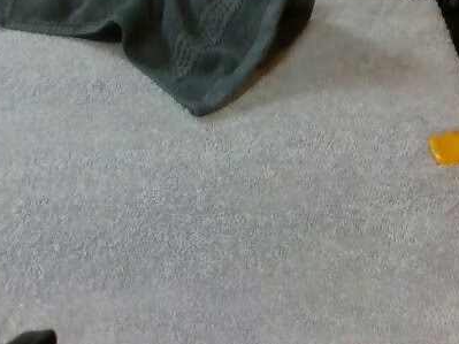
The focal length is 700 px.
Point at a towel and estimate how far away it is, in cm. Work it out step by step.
Position in the image: (197, 32)
Edge pixels: (16, 29), (296, 35)
Apparent size = √((296 - 16)² + (35 - 29)²) = 280 px
Physical size ≈ 22.2 cm
Depth = focal length · physical size / apparent size = 700 · 22.2 / 280 = 55.5 cm
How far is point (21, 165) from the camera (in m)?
0.45
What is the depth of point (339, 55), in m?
0.51
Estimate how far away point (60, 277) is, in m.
0.38
